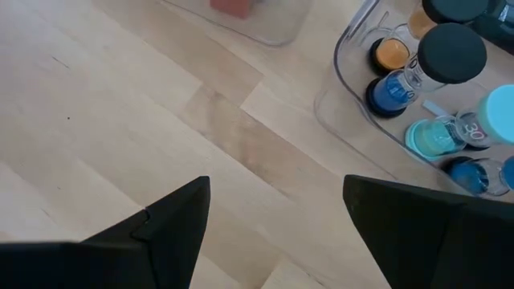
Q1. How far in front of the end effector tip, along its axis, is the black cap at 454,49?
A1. About 104 millimeters

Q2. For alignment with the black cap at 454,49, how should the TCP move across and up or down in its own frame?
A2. 133 millimeters to the right, 54 millimeters up

